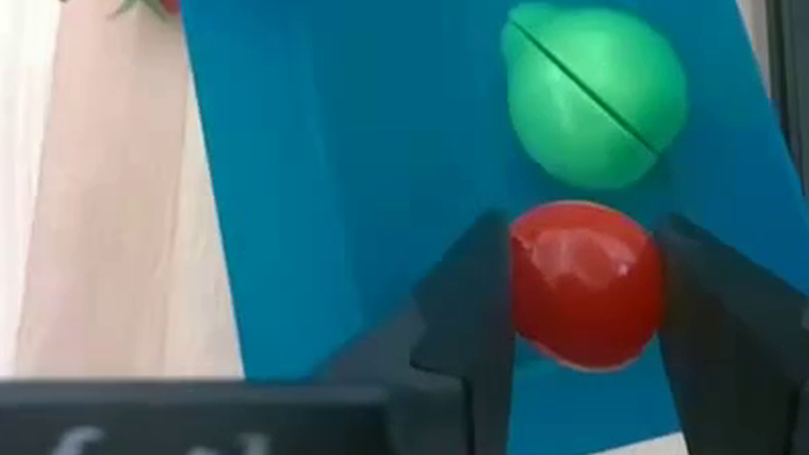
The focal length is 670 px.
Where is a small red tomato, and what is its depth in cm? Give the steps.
Position in the image: (585, 262)
Edge pixels: (587, 203), (587, 370)
Apparent size = 370 - 203 = 167 px
Physical size ≈ 2.4 cm
Depth = focal length * physical size / apparent size = 670 * 2.4 / 167 = 9.6 cm
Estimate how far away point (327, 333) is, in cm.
18.1
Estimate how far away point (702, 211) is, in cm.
19.2
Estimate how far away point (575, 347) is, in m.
0.09
